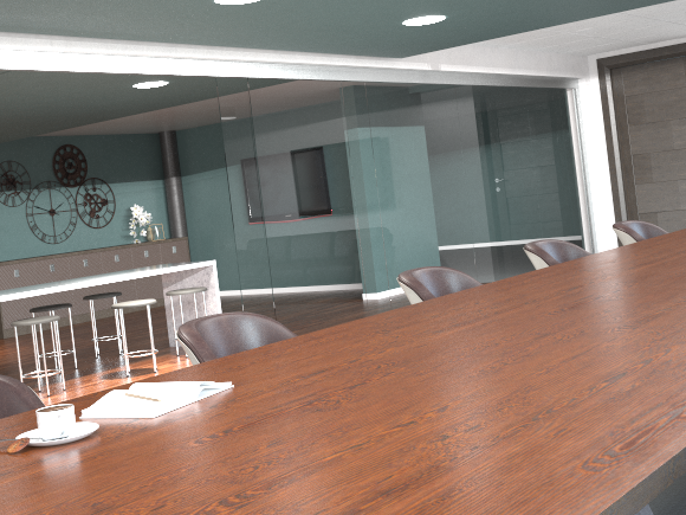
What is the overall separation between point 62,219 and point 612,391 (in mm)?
11353

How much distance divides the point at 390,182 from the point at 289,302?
1470 mm

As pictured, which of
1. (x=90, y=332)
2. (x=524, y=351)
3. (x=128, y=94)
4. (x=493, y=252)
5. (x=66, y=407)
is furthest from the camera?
(x=90, y=332)

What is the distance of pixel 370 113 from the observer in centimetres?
743

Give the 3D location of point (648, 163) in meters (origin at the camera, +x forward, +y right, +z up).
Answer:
(10.22, 2.95, 0.91)

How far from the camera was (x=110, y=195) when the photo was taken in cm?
1306

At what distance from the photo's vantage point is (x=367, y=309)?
23.8 ft

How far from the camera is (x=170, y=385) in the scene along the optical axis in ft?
7.01

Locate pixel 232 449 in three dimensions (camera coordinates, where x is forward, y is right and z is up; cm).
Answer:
(163, -17, -30)

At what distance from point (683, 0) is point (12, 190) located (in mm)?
7673

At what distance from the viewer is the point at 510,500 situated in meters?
1.23

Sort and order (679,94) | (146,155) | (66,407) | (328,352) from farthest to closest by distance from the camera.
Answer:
(146,155) > (679,94) > (328,352) > (66,407)

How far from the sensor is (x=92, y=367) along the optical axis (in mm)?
8103

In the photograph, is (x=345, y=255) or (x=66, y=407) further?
(x=345, y=255)

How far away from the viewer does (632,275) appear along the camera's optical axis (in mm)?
3539

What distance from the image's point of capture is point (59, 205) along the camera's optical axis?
40.6ft

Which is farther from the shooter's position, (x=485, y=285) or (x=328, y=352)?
(x=485, y=285)

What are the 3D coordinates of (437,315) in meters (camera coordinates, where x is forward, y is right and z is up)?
(3.04, 0.27, -0.17)

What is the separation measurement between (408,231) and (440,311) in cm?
463

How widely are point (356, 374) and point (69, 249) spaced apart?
10824 mm

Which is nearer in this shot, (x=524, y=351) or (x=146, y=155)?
(x=524, y=351)

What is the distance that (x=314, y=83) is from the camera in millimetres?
6922

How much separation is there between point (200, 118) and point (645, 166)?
205 inches
